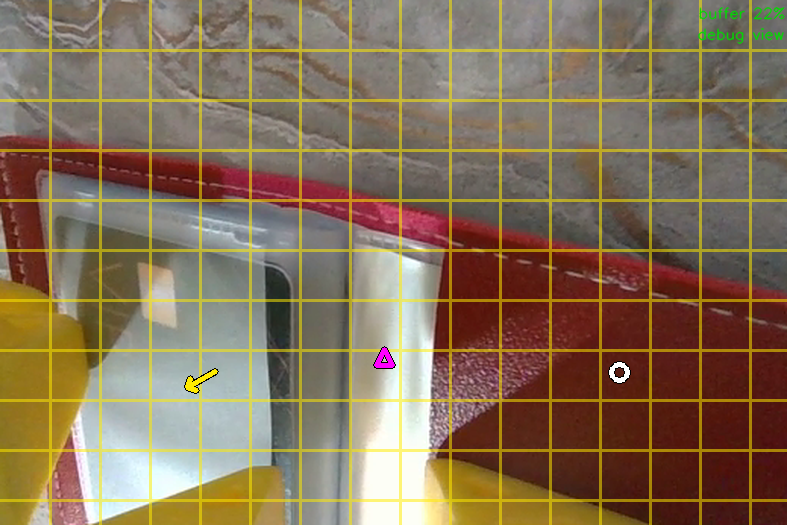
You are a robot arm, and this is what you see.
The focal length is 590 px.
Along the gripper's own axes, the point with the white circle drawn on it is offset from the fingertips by 0.033 meters right, 0.028 meters up and 0.008 meters back.
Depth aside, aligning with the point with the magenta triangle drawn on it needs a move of 0.005 meters right and 0.020 meters up.
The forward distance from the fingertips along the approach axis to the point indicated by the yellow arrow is 0.018 meters.
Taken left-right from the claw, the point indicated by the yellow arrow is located 0.030 meters left.
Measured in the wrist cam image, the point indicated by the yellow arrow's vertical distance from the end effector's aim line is 0.007 meters up.
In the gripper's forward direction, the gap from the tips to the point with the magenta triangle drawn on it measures 0.008 meters.
